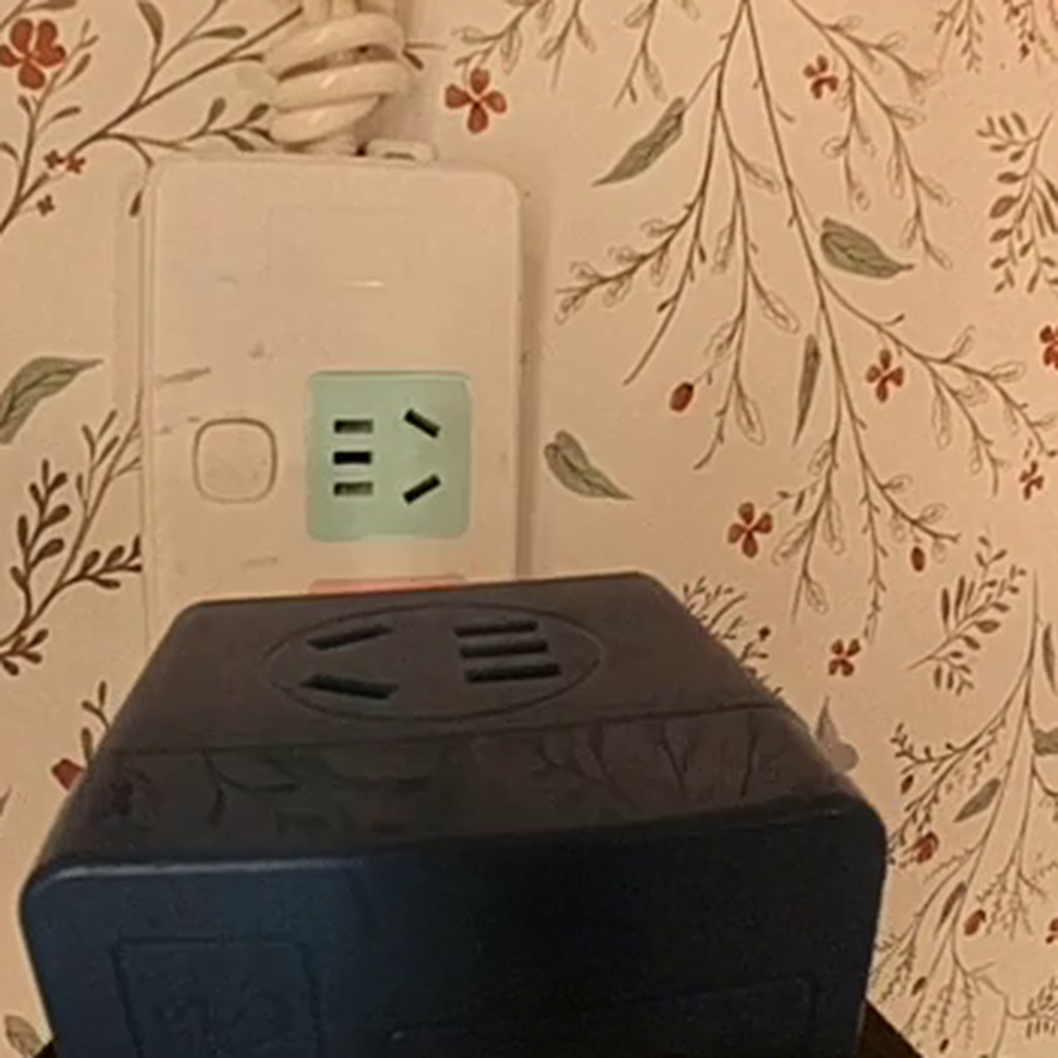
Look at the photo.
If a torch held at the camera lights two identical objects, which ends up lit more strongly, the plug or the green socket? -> The plug.
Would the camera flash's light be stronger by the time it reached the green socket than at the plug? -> No.
